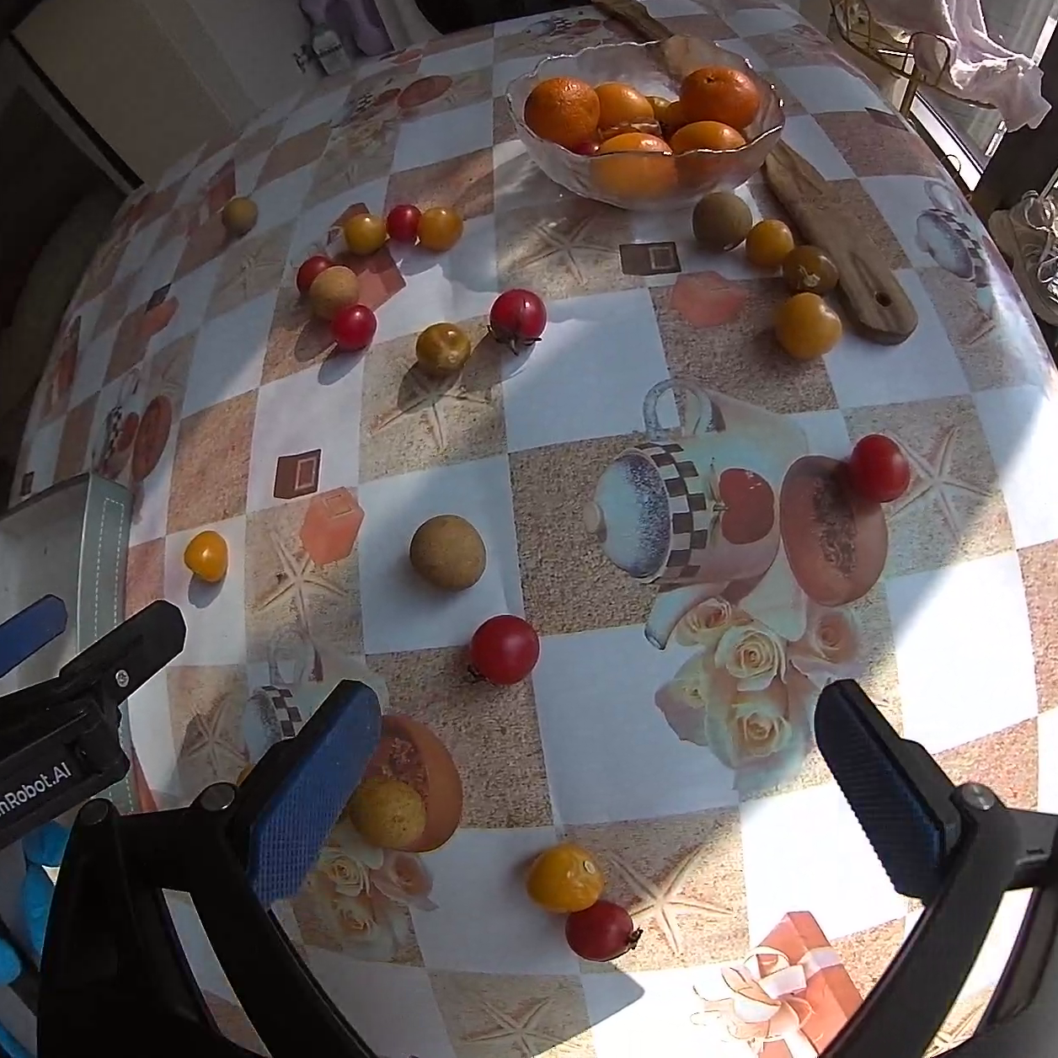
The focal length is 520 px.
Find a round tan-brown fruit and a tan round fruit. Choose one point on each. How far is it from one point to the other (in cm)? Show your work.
Round tan-brown fruit: at (723, 219), depth ≈ 17.7 cm
Tan round fruit: at (446, 553), depth ≈ 15.9 cm
Offset in the image plane ≈ 16.6 cm
Depth offset = 17.7 − 15.9 = 1.8 cm
Distance = √(offset in the image plane² + depth offset²) = √(16.6² + 1.8²) = 16.7 cm
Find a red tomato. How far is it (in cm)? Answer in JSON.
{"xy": [882, 474], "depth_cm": 15.3}
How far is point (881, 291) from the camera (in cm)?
17.6
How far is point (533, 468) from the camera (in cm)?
18.3
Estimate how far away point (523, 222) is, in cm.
21.1
